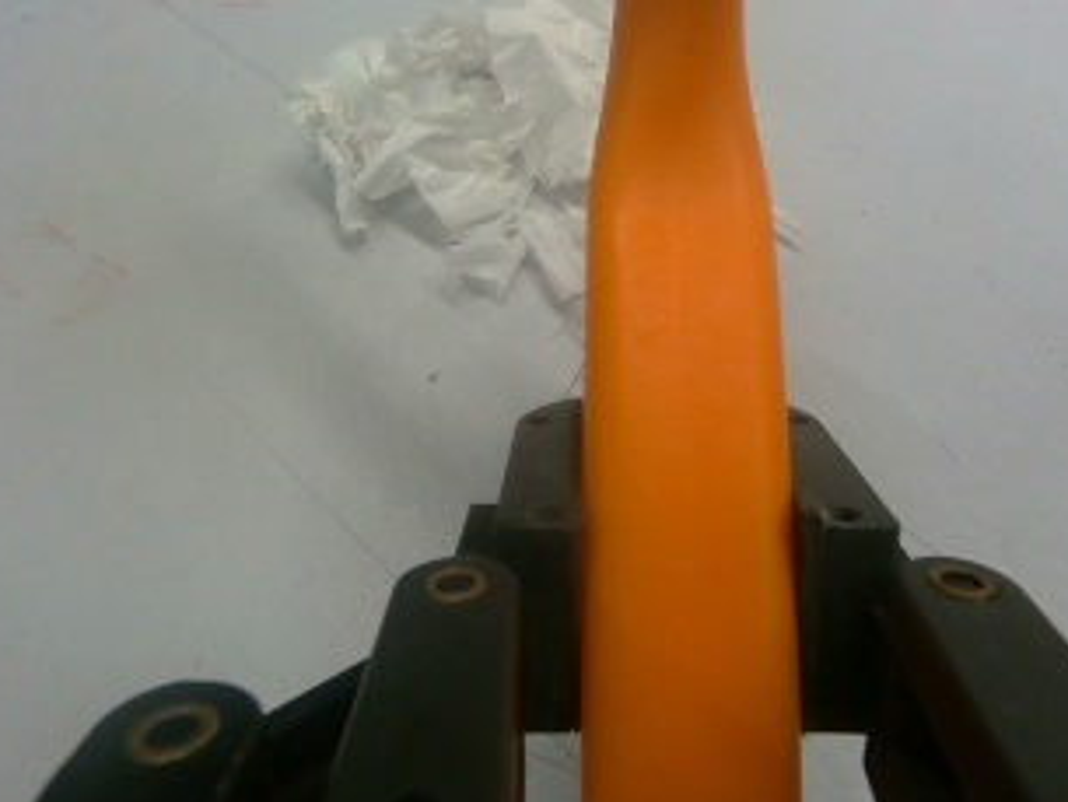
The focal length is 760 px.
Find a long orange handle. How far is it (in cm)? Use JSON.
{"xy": [691, 712], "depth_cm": 7.3}
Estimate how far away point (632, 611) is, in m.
0.077
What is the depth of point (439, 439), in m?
0.204
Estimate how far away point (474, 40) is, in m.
0.228
